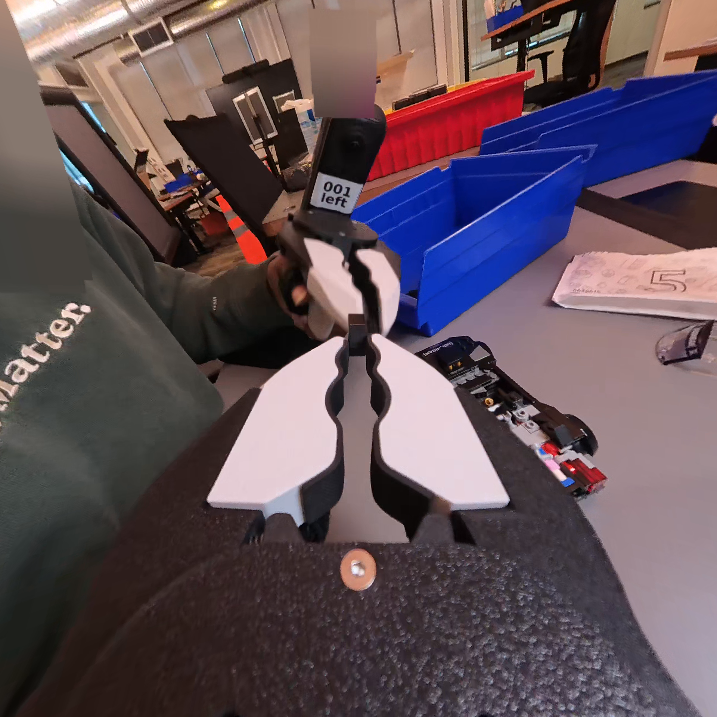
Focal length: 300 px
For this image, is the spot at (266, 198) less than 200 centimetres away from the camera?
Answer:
Yes
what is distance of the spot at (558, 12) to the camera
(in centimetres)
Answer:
222.8 centimetres
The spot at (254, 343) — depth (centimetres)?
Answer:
38.8 centimetres
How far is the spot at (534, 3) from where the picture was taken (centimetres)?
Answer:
237.7 centimetres
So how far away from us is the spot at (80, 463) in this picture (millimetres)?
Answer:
191 millimetres
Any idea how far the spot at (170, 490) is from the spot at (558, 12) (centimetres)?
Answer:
370.5 centimetres
